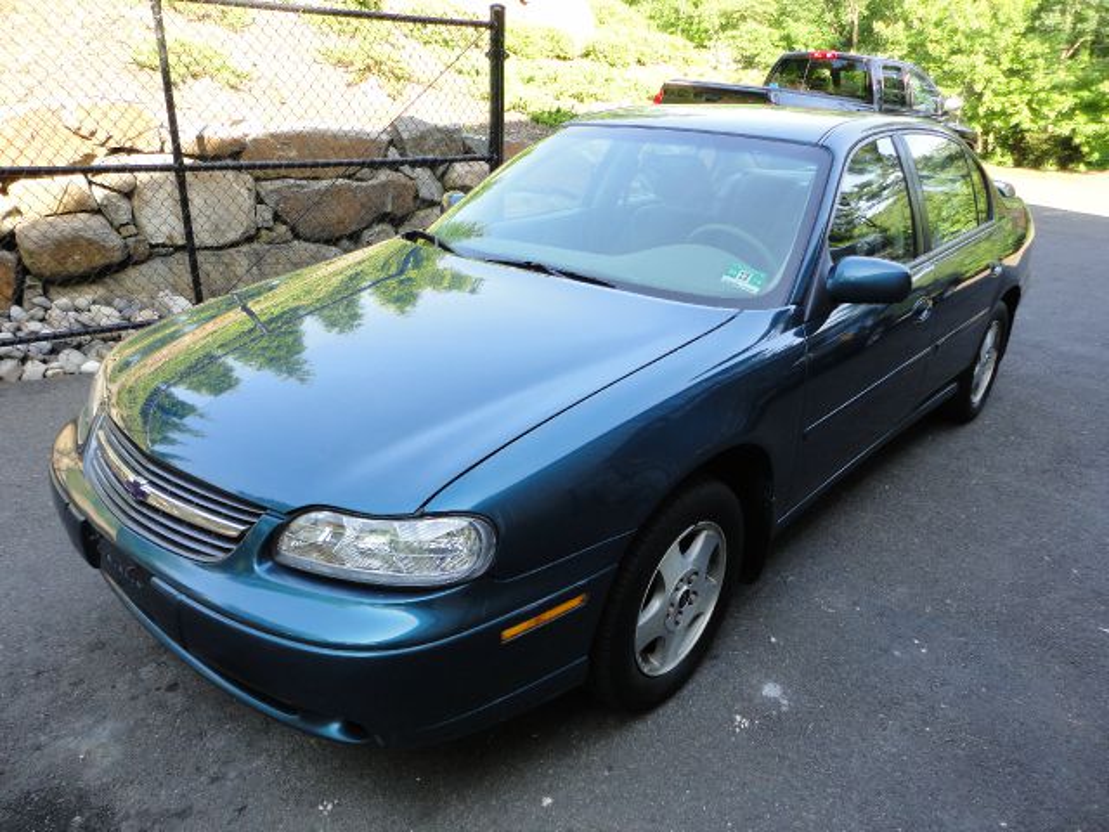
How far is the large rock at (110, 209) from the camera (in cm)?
560.2
